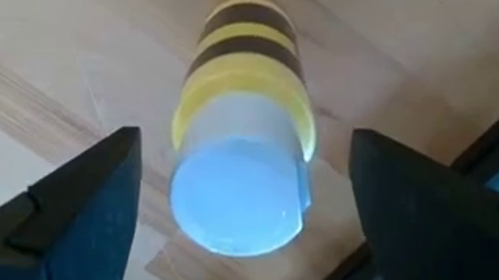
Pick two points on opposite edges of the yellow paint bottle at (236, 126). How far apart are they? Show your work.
Real size ≈ 3.2 cm
Edges: (171, 125), (315, 129)
Size in pixels = √((315 - 171)² + (129 - 125)²) = 144 px
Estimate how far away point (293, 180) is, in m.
0.093
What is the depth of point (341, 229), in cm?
21.1
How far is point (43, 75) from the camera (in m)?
0.200
